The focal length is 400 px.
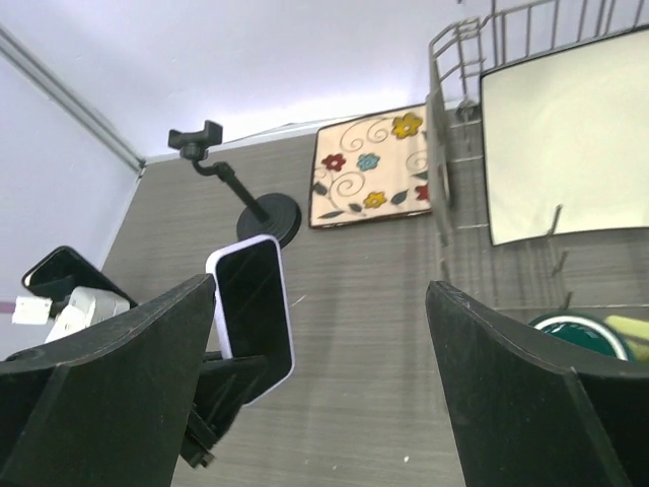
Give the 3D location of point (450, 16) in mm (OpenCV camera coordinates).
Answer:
(178, -322, 560)

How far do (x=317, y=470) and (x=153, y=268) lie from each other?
0.443 metres

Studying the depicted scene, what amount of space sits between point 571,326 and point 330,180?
0.410 meters

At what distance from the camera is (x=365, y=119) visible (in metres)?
0.670

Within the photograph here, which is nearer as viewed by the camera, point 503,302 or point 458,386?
point 458,386

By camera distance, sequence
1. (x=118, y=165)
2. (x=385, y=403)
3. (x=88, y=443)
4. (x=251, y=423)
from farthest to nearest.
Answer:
(x=118, y=165), (x=251, y=423), (x=385, y=403), (x=88, y=443)

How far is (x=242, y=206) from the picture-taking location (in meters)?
0.695

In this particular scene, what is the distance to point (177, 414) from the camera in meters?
0.116

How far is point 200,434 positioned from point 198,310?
21.2 cm

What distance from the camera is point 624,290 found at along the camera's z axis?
1.384 ft

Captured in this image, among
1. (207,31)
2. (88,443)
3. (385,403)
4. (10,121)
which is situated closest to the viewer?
(88,443)

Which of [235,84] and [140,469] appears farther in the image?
[235,84]

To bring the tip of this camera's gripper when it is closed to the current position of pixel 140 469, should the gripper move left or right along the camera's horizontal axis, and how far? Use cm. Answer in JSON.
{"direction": "left", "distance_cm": 4.1}

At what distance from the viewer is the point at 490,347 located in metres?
0.092

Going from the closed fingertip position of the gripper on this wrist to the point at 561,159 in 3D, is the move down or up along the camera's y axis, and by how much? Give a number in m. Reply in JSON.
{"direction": "up", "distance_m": 0.094}

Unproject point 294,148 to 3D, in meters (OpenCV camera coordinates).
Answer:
(-0.057, -0.172, 0.723)

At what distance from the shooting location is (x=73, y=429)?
6.9 cm

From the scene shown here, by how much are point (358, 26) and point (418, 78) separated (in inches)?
5.30

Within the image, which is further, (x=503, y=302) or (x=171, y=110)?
(x=171, y=110)

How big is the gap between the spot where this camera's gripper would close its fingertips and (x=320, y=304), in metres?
0.399

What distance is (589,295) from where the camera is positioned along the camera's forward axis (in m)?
0.431

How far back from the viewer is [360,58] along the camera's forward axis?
0.639 metres

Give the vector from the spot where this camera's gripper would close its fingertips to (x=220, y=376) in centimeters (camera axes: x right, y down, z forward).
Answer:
(-8.5, 9.3, 18.0)

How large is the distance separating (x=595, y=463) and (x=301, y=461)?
0.450 m

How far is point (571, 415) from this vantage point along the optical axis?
0.061 metres

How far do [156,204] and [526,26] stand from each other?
685 millimetres

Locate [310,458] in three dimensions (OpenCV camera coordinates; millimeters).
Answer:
(-17, 244, 448)
